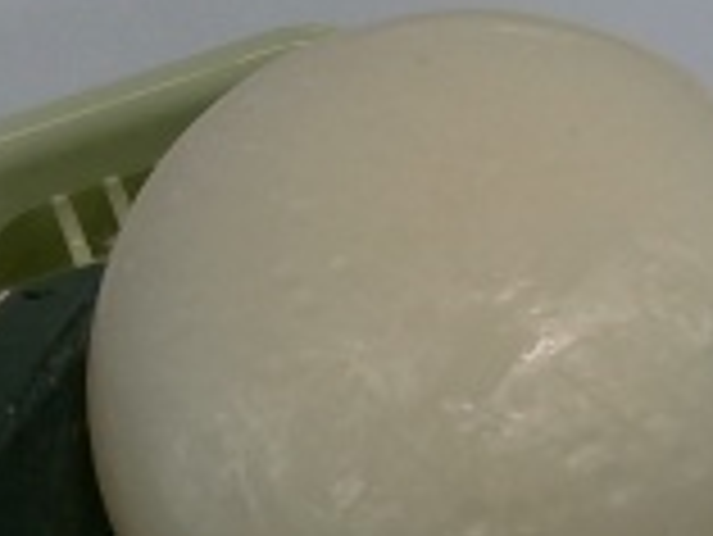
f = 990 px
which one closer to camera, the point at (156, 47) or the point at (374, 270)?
The point at (374, 270).
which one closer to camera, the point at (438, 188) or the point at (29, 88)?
The point at (438, 188).
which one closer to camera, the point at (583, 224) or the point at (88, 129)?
The point at (583, 224).
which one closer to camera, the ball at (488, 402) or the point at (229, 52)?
The ball at (488, 402).
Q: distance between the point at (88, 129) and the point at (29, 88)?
Approximately 47 millimeters.
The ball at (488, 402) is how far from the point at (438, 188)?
Approximately 17 millimeters.
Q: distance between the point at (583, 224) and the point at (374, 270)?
Approximately 16 millimeters.
